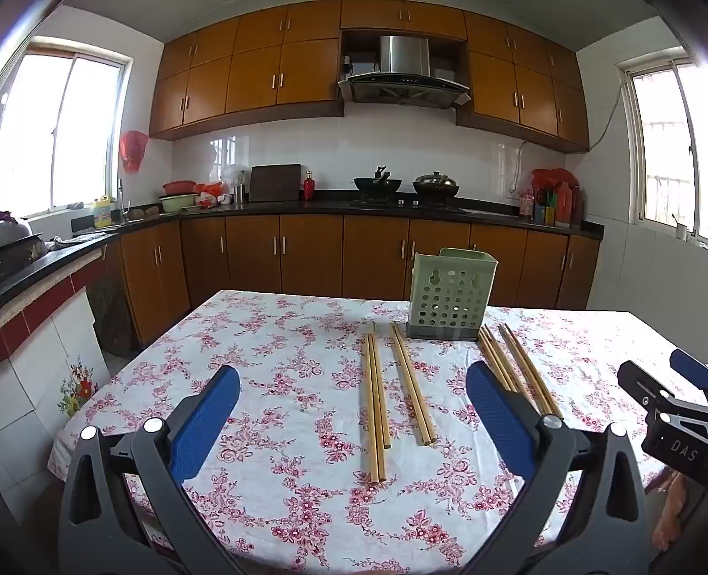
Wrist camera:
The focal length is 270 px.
- range to point (528, 114): 134.5 cm
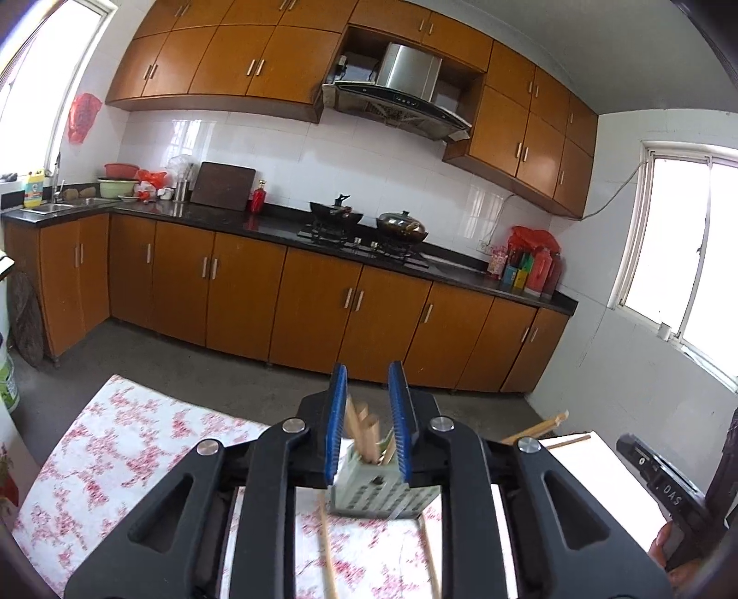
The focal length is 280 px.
- range to point (391, 176): 176.5 cm
